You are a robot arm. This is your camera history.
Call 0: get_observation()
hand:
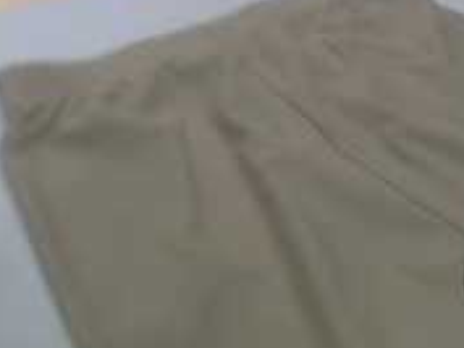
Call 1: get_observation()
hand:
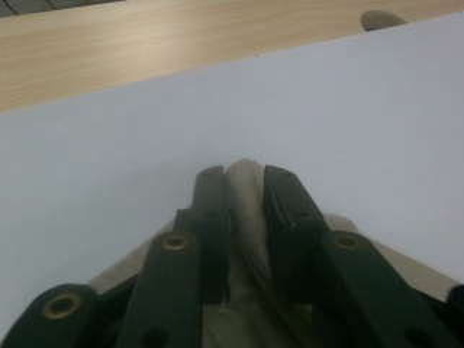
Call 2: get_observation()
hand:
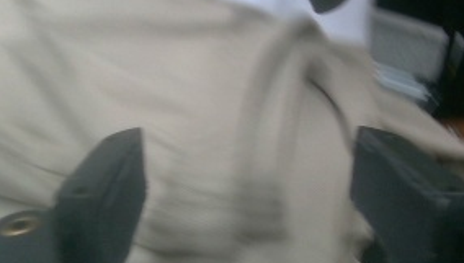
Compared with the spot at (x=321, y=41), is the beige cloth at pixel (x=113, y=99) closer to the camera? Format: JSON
{"value": true}
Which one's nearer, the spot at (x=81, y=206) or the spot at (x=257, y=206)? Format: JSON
{"value": "spot at (x=81, y=206)"}
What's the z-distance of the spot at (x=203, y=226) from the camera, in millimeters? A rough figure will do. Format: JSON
{"value_mm": 150}
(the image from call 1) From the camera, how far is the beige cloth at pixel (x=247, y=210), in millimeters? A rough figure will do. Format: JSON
{"value_mm": 104}
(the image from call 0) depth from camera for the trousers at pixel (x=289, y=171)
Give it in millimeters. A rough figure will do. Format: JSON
{"value_mm": 255}
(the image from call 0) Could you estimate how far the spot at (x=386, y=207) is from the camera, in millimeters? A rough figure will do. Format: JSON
{"value_mm": 246}
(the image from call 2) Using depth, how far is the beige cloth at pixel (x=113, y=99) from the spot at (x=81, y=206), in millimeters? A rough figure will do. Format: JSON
{"value_mm": 127}
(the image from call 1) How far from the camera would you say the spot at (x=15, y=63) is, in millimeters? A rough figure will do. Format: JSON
{"value_mm": 184}
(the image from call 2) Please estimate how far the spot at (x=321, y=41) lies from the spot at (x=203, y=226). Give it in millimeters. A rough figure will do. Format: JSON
{"value_mm": 146}
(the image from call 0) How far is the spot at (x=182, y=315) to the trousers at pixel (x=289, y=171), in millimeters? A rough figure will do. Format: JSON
{"value_mm": 87}
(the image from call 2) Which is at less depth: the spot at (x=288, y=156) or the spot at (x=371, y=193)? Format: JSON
{"value": "spot at (x=371, y=193)"}
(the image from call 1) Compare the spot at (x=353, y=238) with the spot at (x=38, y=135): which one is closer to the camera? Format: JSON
{"value": "spot at (x=353, y=238)"}
